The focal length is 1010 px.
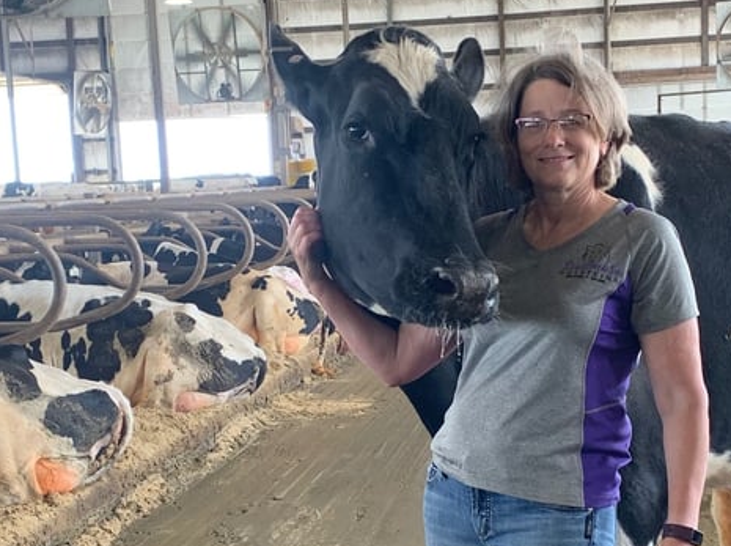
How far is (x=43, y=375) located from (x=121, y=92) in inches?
655

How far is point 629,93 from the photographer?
65.1ft

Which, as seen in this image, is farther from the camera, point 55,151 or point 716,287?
point 55,151

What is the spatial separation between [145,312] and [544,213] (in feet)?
13.3

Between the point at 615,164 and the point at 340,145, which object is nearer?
the point at 615,164

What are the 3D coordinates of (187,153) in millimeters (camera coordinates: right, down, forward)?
(-3752, -2523, 21466)

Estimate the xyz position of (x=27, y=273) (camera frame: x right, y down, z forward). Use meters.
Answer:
(-2.23, 0.00, 6.68)

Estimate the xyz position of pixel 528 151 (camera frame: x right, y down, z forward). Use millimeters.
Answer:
(242, -179, 1504)

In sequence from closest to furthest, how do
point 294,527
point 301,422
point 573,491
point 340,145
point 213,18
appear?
point 573,491, point 340,145, point 294,527, point 301,422, point 213,18

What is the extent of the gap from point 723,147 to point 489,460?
131 centimetres

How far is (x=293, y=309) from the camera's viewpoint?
7.02 meters

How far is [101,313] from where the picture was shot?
4.62m

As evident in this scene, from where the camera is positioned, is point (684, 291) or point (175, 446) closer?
point (684, 291)

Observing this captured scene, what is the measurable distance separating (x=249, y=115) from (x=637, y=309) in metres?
19.9

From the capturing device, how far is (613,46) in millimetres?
19464

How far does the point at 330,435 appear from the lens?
18.0ft

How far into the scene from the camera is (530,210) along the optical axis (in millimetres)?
1586

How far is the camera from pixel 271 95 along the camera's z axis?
1235 centimetres

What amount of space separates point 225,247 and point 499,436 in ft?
20.5

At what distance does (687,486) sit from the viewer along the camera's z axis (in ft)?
4.78

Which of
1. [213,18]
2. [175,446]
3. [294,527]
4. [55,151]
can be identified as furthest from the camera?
[55,151]

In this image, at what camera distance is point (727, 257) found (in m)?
2.24

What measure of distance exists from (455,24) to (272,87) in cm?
815
